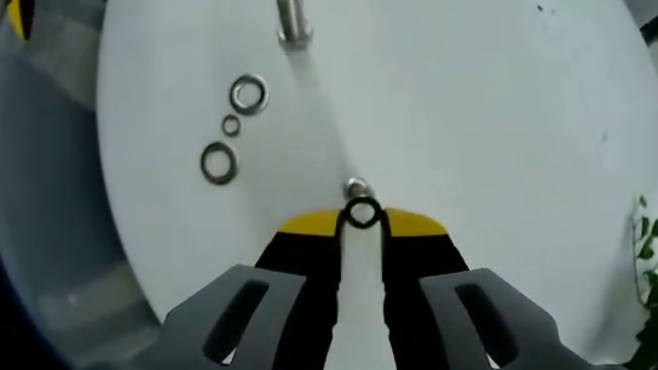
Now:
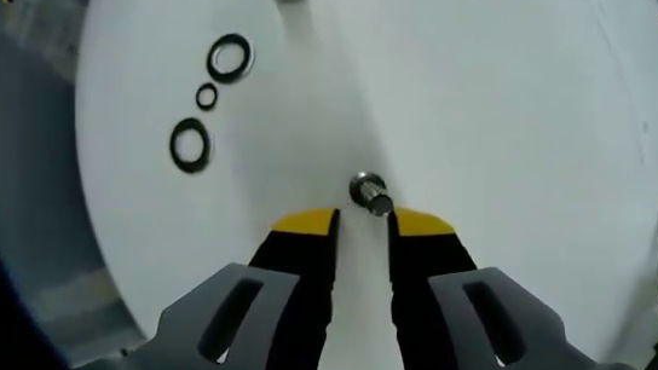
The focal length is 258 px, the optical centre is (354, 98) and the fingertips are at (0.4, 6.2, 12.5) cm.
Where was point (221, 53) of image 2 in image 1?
[241, 91]
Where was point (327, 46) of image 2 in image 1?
[325, 86]
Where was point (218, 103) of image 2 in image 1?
[241, 131]
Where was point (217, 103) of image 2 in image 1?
[240, 131]
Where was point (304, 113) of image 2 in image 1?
[309, 137]
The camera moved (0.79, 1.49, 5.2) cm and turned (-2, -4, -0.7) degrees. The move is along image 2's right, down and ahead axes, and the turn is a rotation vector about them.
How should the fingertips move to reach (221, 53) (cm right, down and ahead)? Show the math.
Match in image 1: (241, 91)
Lens distortion: too large to triangulate
Depth ≈ 15.3 cm
Right of the camera ≈ -8.8 cm
Down from the camera ≈ -2.9 cm
Offset = (right, down, depth) - fingertips = (-8.8, -2.9, 15.3) - (0.4, 6.2, 12.5) = (-9.2, -9.1, 2.8) cm
Between the fingers? no
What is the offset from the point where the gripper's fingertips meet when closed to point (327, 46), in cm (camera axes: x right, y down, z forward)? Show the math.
Match in image 1: (325, 86)
Lens distortion: small
Corrected for the turn = (325, 86) rotated by (2, 4, 0.7) degrees = (343, 77)
Parallax in y = 77 - 46 = 31 px
Pixels from centre = 77 - 98 = -21 px
Depth = (focal length · move down - pixels from centre · move ahead) / parallax = (258 · 1.49 - (-21) · 5.2) / 31 = (384.42 - (-109.2)) / 31 = 493.62 / 31 = 15.9 cm
Right of the camera = (x - centre x) · depth / focal length = (327 - 354) · 15.9 / 258 = -1.7 cm
Down from the camera = (y - centre y) · depth / focal length = (46 - 98) · 15.9 / 258 = -3.2 cm
Offset = (right, down, depth) - fingertips = (-1.7, -3.2, 15.9) - (0.4, 6.2, 12.5) = (-2.1, -9.4, 3.4) cm
Between the fingers? no
